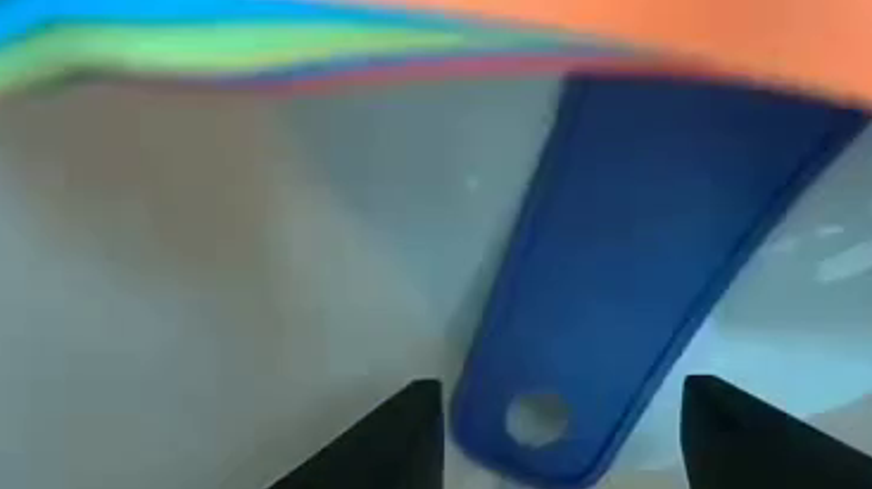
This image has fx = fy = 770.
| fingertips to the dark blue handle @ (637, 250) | 1 in |
